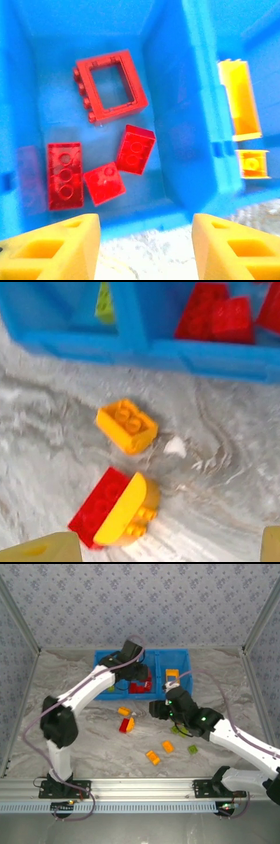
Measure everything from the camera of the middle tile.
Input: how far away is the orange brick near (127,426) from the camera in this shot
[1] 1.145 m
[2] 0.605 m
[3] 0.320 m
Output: 3
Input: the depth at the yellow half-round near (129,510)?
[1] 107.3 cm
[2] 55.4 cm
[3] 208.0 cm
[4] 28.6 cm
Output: 4
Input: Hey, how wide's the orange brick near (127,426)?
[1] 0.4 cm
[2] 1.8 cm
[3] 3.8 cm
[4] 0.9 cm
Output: 3
